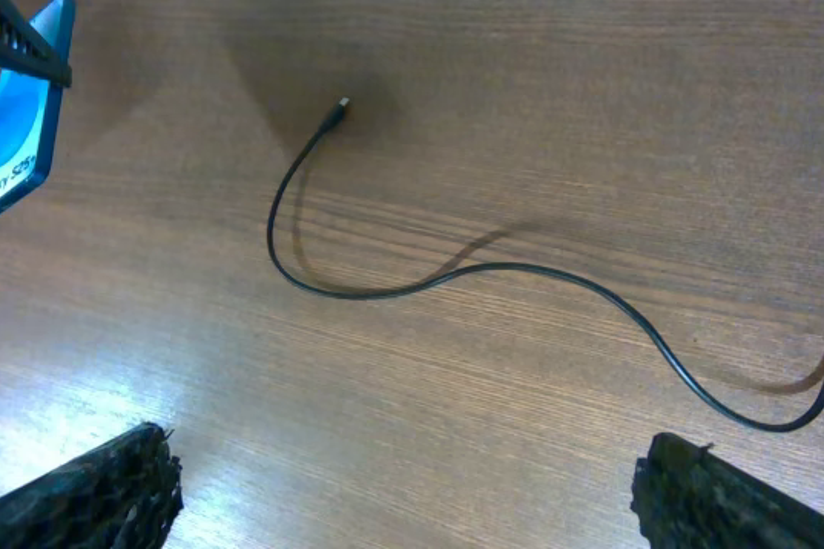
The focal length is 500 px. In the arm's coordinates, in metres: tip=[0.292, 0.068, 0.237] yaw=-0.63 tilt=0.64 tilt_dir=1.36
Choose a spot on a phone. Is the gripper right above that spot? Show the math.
Phone: at (22, 132)
Going straight down, the gripper lands at: (522, 377)
Offset right in the image: about -0.280 m
Offset up in the image: about 0.146 m
Image right, in the arm's axes = (cos(yaw), sin(yaw)) = (cos(-0.63), sin(-0.63)) = (0.808, -0.589)
Image up, in the arm's axes = (-sin(yaw), cos(yaw)) = (0.589, 0.808)
Move = offset right * image right + offset up * image up = -0.280 * (0.808, -0.589) + 0.146 * (0.589, 0.808) = (-0.140, 0.283) m
Goal = tip + move = (0.292, 0.068) + (-0.140, 0.283) = (0.152, 0.351) m
Distance to move = sqrt((-0.140)^2 + 0.283^2) = 0.316 m
Lined up (within 0.02 m)? 0.316 >= 0.02, so no
